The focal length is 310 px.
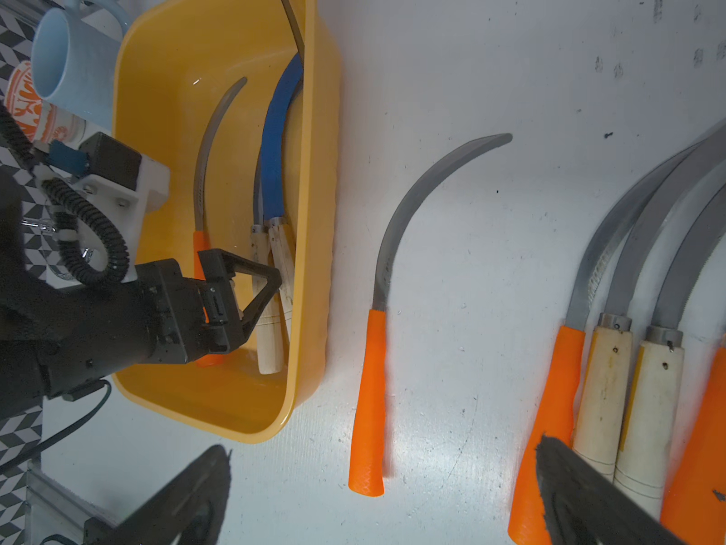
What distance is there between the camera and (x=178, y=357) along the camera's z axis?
19.4 centimetres

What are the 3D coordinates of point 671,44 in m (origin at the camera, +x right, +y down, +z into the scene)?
(0.189, -0.131, 0.200)

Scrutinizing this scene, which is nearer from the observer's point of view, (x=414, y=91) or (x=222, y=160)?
(x=414, y=91)

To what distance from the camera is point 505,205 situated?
0.227 m

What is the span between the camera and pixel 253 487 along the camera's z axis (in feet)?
0.974

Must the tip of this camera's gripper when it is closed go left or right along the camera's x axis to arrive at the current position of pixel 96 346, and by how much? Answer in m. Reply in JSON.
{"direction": "left", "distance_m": 0.157}

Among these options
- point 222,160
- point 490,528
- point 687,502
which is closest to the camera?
point 687,502

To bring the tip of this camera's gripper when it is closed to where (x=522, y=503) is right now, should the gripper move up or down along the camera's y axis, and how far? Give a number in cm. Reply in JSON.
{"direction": "down", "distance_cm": 9.3}

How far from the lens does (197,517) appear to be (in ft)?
0.251

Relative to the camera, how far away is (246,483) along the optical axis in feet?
0.985

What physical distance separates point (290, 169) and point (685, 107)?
28.4 cm

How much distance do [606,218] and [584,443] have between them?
0.435 feet

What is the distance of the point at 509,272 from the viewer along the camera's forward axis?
0.736 feet

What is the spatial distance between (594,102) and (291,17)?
0.769ft

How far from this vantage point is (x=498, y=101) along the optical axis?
232 millimetres

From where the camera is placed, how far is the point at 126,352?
0.605 ft

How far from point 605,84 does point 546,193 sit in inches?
2.83

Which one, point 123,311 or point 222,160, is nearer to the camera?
point 123,311

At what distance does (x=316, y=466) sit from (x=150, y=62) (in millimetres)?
424

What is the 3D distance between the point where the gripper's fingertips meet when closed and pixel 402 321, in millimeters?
161

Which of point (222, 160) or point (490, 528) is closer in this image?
point (490, 528)

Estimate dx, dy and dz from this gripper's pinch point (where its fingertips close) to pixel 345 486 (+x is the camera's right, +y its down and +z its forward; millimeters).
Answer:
(-16, 124, 173)

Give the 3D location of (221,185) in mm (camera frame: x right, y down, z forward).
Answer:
(-153, -87, 323)

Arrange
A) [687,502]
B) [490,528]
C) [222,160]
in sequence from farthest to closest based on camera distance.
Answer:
[222,160] > [490,528] > [687,502]

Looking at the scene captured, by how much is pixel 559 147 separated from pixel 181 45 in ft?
1.194

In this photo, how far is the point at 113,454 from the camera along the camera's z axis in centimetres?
39.1

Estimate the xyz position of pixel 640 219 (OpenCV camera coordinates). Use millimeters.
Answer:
(170, -30, 197)
